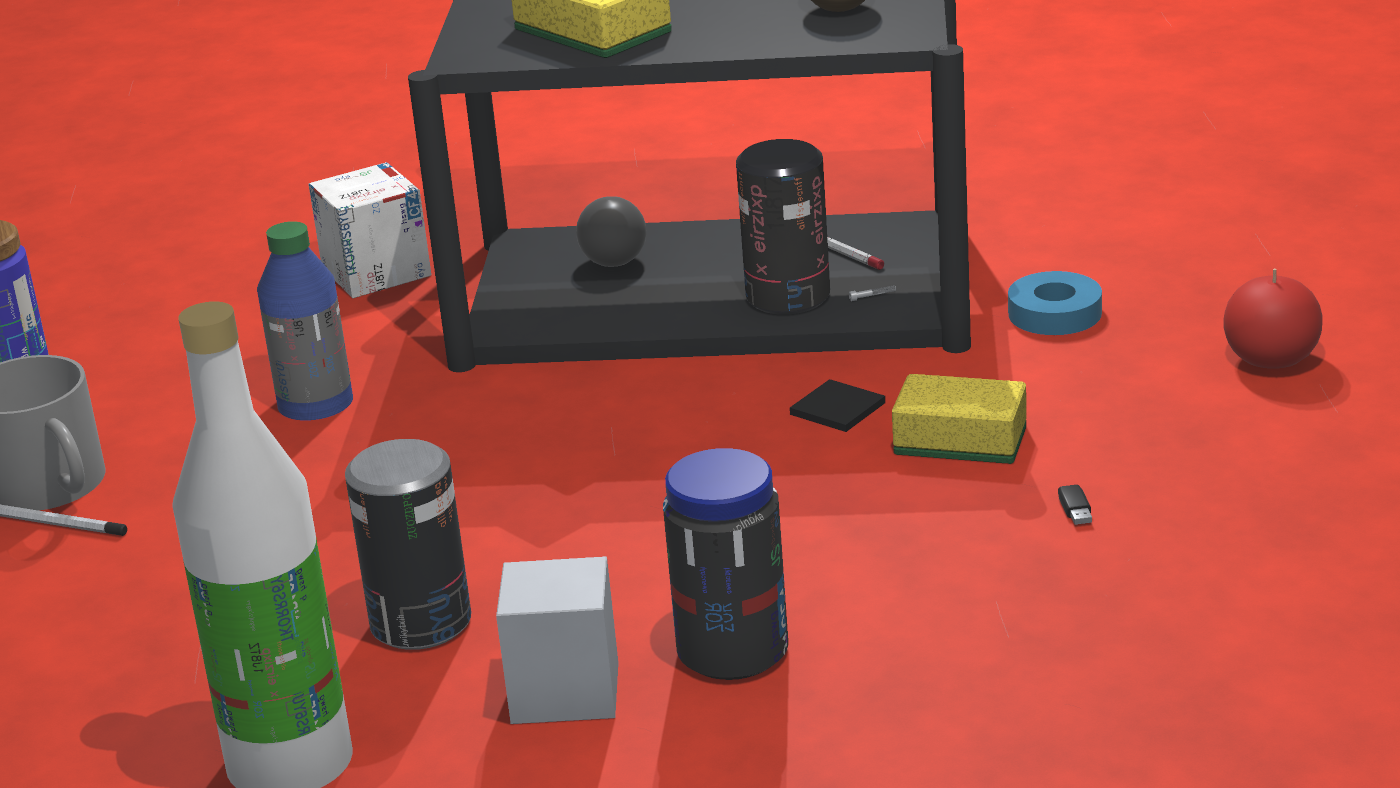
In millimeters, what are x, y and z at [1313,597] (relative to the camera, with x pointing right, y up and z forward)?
(386, -128, 1604)

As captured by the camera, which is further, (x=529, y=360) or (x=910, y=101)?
(x=910, y=101)

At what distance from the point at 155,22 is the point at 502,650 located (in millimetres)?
1385

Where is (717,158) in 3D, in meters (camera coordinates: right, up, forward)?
(0.016, 0.211, 2.280)

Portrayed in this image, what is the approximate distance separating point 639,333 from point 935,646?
1.523ft

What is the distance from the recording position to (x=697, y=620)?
155.1 centimetres

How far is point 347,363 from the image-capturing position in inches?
75.48

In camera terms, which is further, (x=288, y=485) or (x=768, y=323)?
(x=768, y=323)

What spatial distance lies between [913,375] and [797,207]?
18.0 centimetres

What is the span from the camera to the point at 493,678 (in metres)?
1.59

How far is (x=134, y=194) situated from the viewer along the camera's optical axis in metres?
2.31

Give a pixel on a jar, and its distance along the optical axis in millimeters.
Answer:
(725, 563), 1525 millimeters

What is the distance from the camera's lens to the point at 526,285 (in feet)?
6.71

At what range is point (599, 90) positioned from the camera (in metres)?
2.44

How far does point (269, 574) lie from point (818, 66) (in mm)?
616

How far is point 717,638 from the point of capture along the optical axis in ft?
5.09

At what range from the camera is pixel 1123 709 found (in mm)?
1516
